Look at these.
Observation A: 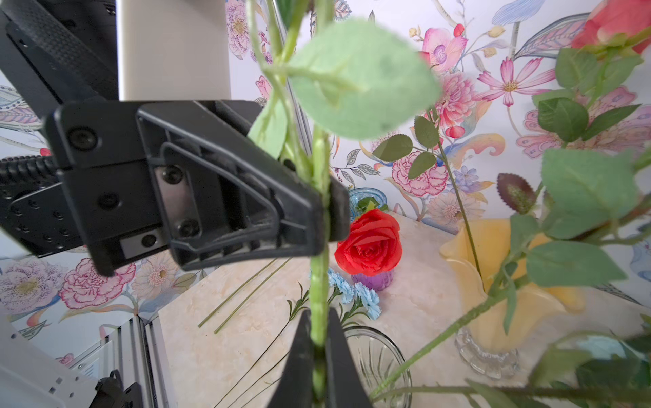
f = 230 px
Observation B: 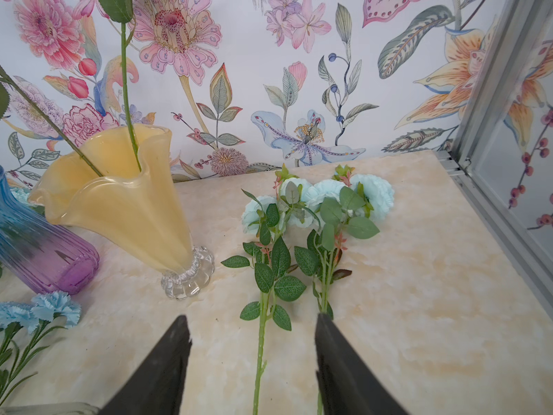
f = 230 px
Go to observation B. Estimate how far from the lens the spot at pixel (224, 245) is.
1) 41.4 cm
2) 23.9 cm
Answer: 1)
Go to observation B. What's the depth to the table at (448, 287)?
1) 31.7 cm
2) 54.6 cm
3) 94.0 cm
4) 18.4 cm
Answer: 1)
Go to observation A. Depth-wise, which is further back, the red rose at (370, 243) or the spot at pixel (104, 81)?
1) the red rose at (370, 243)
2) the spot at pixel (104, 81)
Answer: 1)
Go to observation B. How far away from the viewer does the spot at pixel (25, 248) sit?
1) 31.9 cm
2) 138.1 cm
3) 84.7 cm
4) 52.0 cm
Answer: 1)
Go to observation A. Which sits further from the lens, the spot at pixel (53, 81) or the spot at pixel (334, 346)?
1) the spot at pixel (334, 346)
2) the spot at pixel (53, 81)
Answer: 2)
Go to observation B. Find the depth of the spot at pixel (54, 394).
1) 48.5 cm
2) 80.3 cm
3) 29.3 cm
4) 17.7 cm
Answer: 3)
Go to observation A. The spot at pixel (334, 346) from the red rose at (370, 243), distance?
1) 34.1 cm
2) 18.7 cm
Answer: 2)
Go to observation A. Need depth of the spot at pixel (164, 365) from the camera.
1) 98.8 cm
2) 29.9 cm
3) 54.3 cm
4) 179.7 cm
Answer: 3)
